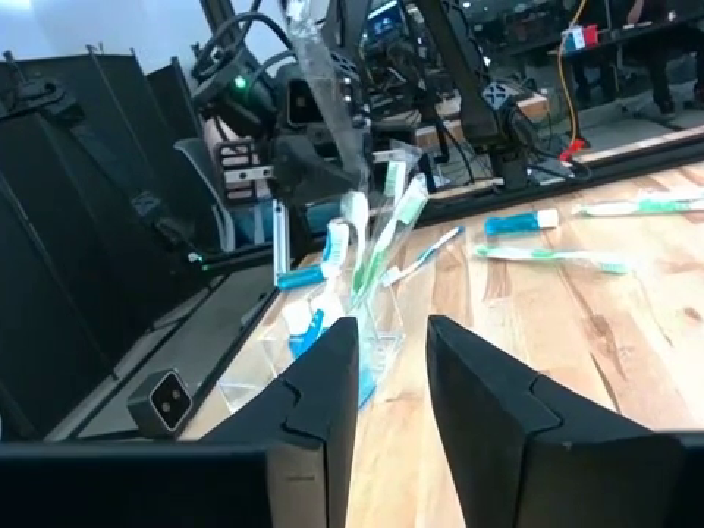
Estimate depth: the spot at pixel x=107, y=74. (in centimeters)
327.9
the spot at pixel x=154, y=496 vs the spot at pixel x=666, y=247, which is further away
spot at pixel x=666, y=247
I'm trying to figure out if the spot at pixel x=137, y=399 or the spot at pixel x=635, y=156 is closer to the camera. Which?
spot at pixel x=137, y=399
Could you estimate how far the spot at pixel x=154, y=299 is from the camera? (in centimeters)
332.5
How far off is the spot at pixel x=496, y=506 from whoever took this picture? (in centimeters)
7.1
